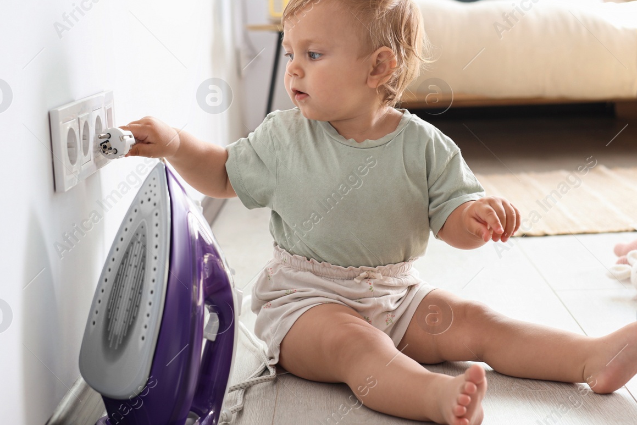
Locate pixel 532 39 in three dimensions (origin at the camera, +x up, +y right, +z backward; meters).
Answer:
(0.48, 0.60, -2.03)

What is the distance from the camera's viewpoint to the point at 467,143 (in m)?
2.42

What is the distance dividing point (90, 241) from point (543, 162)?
1553mm

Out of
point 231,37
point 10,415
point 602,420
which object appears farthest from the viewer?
point 231,37

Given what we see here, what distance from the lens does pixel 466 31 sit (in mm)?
2031

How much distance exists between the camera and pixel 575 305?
110 cm

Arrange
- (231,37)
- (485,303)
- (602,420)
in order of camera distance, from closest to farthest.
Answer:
(602,420) < (485,303) < (231,37)

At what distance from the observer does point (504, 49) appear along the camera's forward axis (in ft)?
6.69

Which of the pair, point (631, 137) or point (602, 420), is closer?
point (602, 420)

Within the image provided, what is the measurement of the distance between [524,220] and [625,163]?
68 cm

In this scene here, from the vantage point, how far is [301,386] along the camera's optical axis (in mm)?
880

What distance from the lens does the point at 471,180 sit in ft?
3.01

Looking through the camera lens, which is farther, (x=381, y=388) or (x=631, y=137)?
(x=631, y=137)

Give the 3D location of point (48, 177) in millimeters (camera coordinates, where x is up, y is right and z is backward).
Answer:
(34, -260, -701)

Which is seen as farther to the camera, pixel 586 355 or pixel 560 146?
pixel 560 146

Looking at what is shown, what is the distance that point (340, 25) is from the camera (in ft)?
2.86

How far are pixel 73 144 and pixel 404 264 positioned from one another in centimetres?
43

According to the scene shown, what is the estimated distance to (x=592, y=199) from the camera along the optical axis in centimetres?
168

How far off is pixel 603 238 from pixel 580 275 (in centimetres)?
23

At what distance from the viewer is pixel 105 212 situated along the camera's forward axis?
88 cm

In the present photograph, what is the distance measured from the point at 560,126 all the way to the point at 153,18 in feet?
6.24

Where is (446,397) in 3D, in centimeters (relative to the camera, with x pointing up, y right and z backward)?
(-19, 13, -73)

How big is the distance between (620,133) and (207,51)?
1512 millimetres
